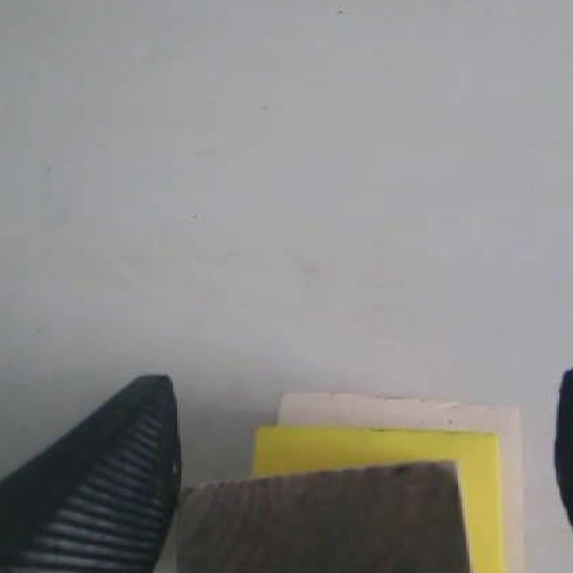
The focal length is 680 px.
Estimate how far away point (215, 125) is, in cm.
36.8
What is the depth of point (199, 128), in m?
0.37
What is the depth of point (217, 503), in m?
0.12
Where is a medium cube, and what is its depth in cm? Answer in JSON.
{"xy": [320, 529], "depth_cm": 11.3}
